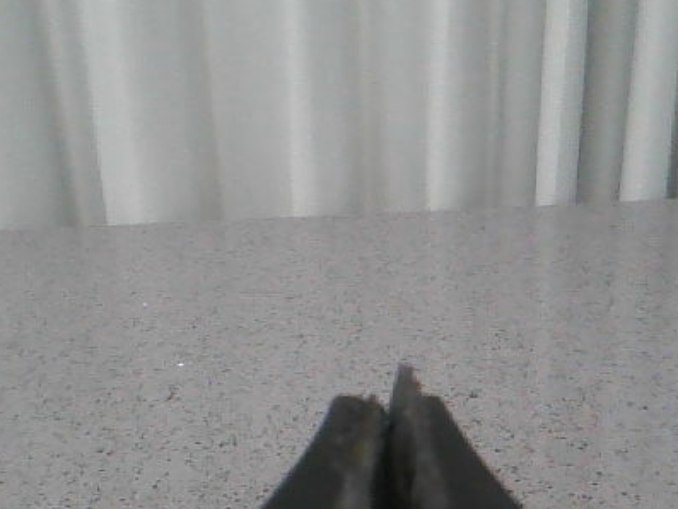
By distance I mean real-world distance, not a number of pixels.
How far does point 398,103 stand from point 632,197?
250 mm

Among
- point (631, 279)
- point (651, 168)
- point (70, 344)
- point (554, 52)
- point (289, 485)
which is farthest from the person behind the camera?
point (651, 168)

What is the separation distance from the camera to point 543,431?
0.46 meters

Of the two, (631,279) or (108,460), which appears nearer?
(108,460)

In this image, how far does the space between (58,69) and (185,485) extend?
0.48m

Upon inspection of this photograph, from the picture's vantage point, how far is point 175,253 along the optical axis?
2.412 feet

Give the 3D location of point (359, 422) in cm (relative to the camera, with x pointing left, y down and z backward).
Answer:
(-0.3, 2.2, -10.9)

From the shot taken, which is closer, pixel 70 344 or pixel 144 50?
pixel 70 344

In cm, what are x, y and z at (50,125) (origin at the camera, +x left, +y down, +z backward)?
(26.5, -11.9, -79.5)

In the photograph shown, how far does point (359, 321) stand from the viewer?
0.59 metres

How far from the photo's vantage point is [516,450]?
0.44 m

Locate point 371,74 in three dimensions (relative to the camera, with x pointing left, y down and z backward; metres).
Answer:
(-0.030, -0.166, -0.774)

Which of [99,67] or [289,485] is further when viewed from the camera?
[99,67]

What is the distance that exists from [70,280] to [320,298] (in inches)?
8.20

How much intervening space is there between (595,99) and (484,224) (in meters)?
0.16

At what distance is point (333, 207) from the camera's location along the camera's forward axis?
0.81 metres

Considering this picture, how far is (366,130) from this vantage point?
0.79 metres

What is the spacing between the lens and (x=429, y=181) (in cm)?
79.9

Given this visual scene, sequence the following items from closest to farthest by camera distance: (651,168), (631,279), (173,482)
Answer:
1. (173,482)
2. (631,279)
3. (651,168)

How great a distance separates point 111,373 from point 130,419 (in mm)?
61

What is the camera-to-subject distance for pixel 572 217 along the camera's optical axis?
2.547 ft

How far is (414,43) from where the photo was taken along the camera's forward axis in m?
0.76

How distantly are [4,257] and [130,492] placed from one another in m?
0.38
